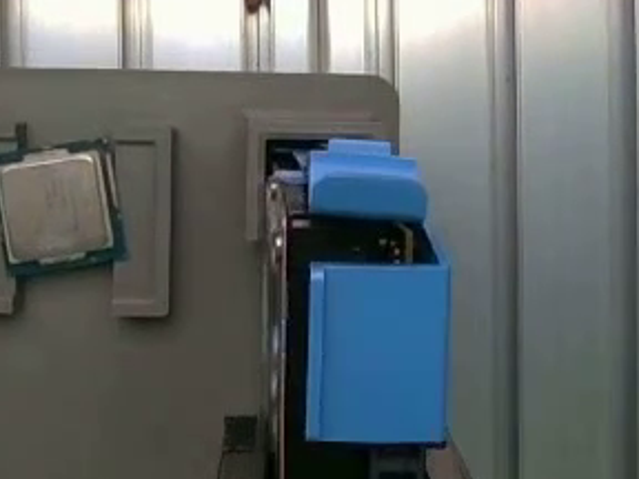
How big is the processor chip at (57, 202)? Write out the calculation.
Physical span: about 3.7 cm
Opposite edges: (49, 146), (68, 267)
Span in the image = sqrt((68 - 49)^2 + (267 - 146)^2) = 122 px
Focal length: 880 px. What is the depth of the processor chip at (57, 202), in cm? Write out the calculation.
Depth = focal length * physical span / span in the image = 880 * 3.7 / 122 = 26.7 cm
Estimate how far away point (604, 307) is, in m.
0.289
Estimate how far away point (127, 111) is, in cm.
27.5
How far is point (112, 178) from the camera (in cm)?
26.7
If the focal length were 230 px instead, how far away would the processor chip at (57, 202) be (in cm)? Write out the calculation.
Depth = focal length * physical span / span in the image = 230 * 3.7 / 122 = 7.0 cm
